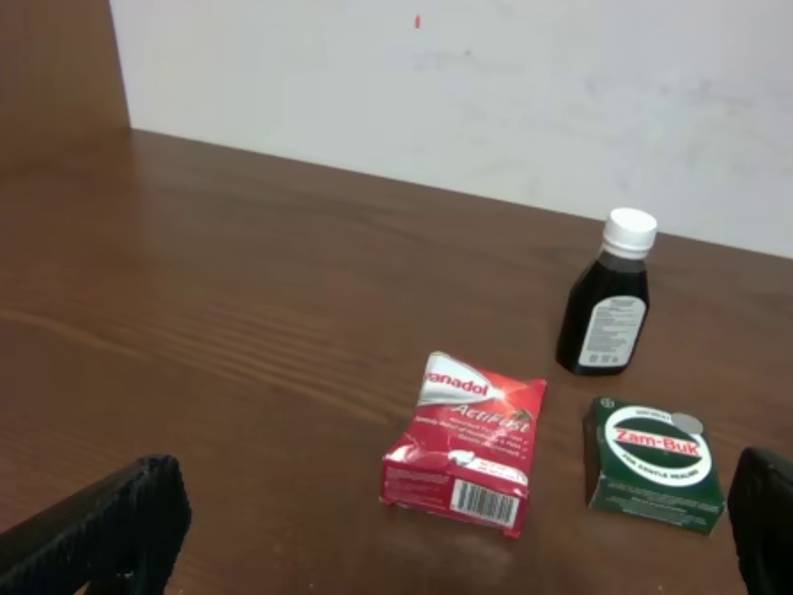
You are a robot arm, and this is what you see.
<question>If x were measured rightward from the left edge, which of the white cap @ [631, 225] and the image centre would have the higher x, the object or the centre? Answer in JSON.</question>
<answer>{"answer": "the object"}</answer>
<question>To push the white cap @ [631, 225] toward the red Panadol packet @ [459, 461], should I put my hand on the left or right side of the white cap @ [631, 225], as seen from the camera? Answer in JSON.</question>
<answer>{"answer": "right"}</answer>
